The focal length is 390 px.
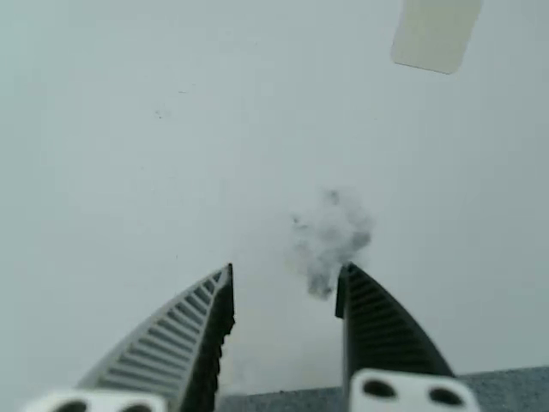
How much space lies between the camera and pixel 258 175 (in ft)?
0.92

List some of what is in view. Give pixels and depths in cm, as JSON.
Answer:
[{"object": "wall", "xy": [171, 129], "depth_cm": 26.5}]

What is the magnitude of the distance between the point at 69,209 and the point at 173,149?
90mm

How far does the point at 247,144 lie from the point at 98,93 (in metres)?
0.10

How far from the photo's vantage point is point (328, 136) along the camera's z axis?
0.27 meters

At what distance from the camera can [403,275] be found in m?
0.33

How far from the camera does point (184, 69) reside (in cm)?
24.8

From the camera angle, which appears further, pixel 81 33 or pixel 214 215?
pixel 214 215

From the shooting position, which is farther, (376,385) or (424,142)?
(424,142)

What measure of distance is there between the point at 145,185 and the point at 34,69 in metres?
0.10

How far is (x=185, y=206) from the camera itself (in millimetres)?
288

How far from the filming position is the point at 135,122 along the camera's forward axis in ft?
0.86

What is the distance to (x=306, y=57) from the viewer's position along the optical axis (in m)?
0.25

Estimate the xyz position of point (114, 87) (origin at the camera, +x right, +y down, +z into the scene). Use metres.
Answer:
(-0.102, -0.078, 0.249)

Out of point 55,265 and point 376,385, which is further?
point 55,265

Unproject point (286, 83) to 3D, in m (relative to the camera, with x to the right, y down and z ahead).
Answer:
(0.008, -0.083, 0.257)

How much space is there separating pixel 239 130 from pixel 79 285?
179 mm

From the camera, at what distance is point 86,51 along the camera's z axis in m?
0.24
